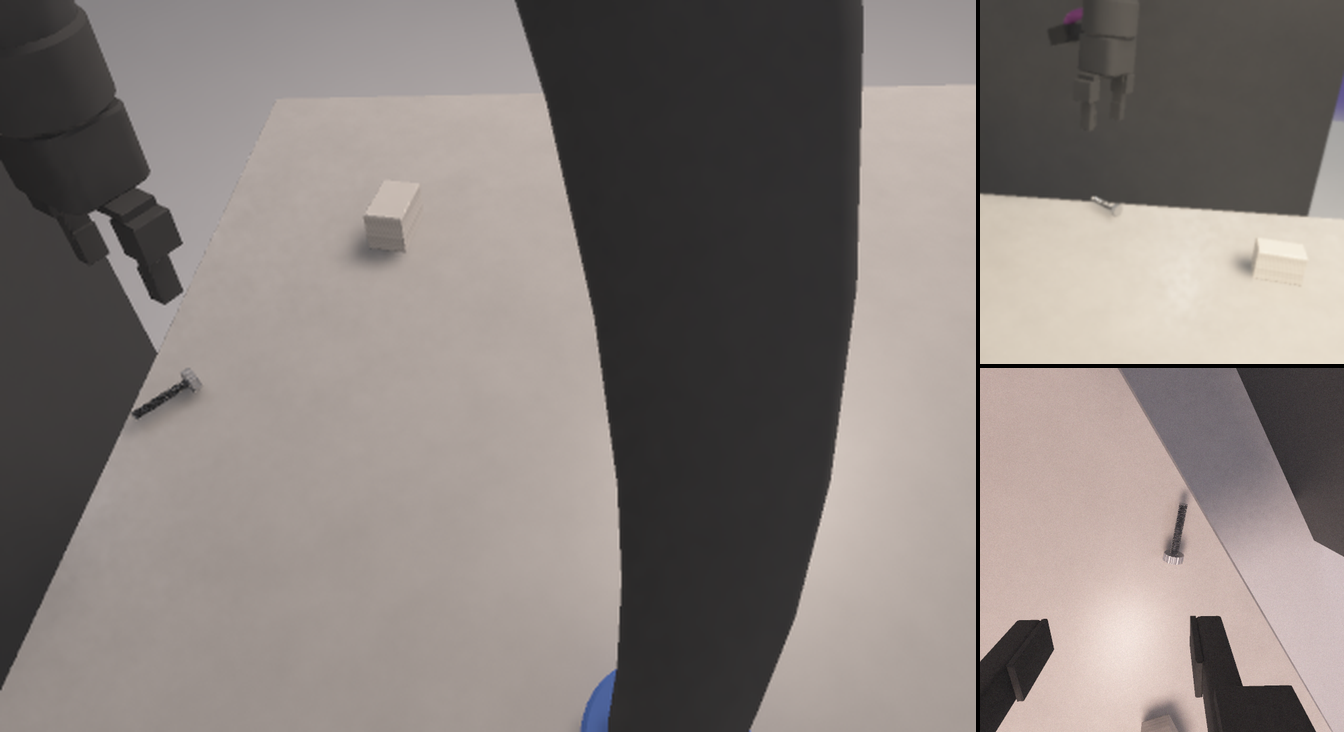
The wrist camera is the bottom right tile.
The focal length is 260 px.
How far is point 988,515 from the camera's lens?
0.237 metres

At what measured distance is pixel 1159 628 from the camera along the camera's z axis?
0.277m

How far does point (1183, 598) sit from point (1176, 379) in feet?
2.616

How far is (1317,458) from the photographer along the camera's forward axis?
0.641 m

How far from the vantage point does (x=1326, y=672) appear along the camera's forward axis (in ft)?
3.925

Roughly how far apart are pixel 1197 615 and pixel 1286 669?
0.130m

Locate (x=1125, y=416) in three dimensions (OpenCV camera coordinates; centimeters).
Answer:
(-2.9, -10.8, 20.9)

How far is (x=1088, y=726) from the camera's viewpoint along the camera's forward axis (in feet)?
1.069

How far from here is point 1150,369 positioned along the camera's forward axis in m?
0.800

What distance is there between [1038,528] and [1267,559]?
0.935 m

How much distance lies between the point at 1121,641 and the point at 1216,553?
0.462 feet

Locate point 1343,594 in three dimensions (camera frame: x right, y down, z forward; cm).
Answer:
(76.1, 18.9, 105.8)

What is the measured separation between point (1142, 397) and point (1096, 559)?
0.758 metres

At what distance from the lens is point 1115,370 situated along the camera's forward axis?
0.199 m

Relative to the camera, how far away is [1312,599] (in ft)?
3.498

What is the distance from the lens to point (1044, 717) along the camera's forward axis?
32.1cm

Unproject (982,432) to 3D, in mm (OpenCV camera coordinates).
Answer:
(-145, -95, 215)
